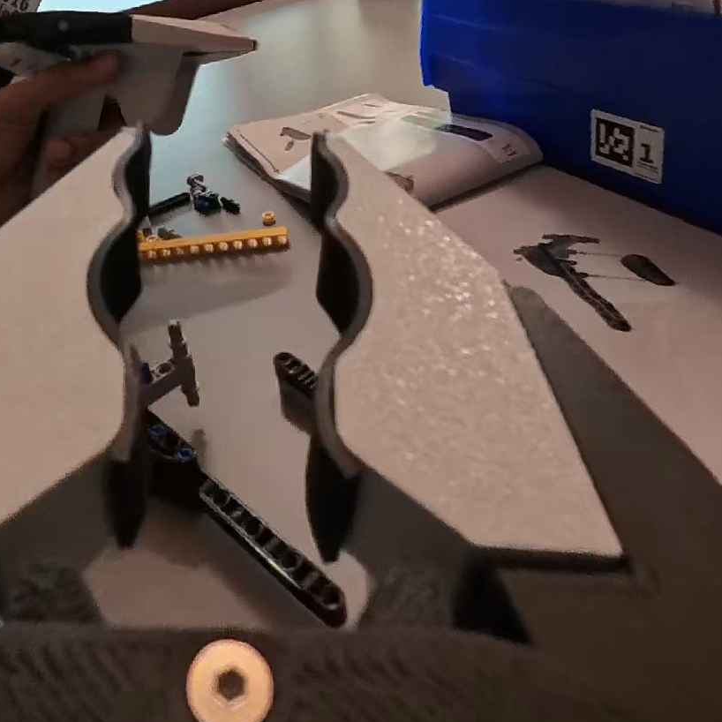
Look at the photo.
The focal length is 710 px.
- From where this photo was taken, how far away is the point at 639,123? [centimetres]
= 34.7
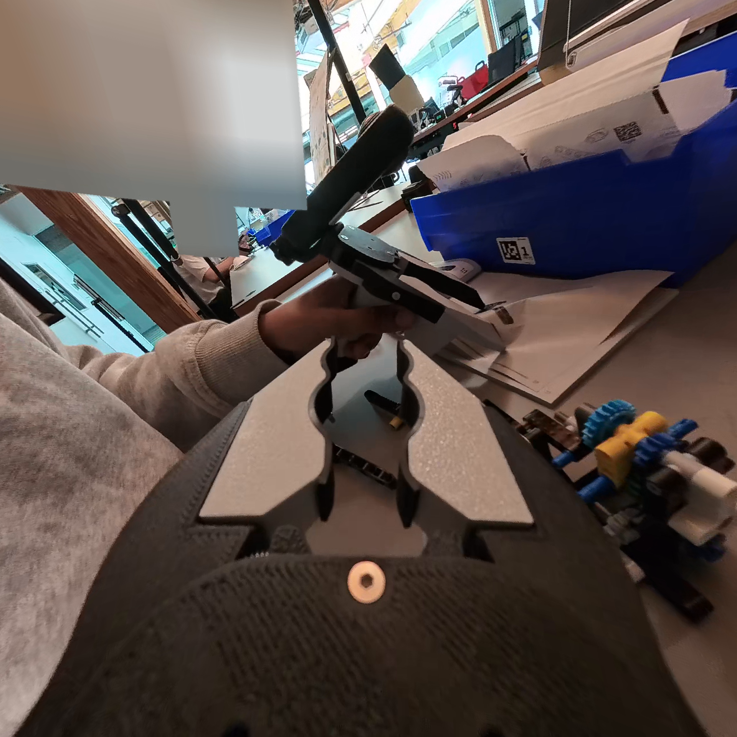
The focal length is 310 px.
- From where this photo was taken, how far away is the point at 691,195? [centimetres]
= 17.7
